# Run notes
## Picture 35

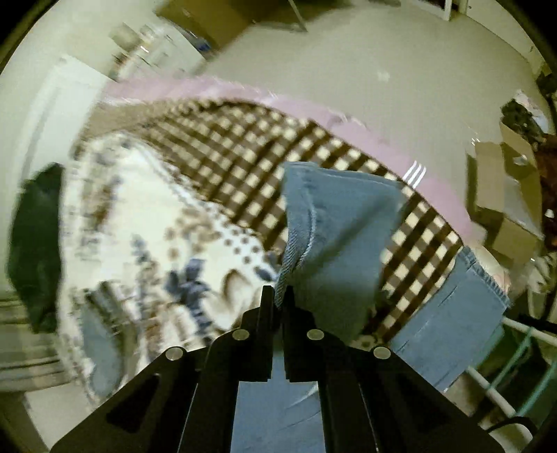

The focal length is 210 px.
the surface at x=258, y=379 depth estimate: 6 cm
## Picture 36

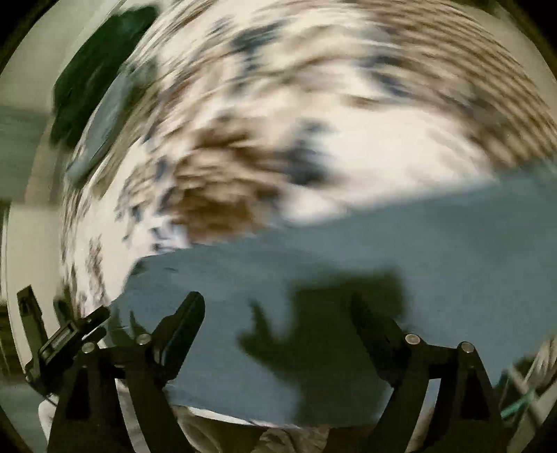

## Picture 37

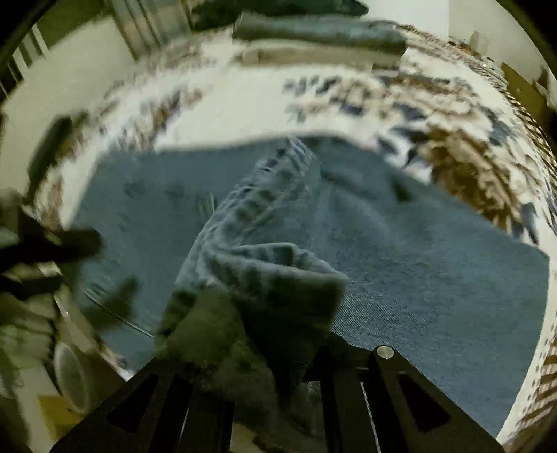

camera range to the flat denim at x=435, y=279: 17 cm
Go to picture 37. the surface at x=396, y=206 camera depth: 21 cm
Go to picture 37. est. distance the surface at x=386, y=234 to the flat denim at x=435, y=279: 7 cm
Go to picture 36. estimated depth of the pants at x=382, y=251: 20 cm
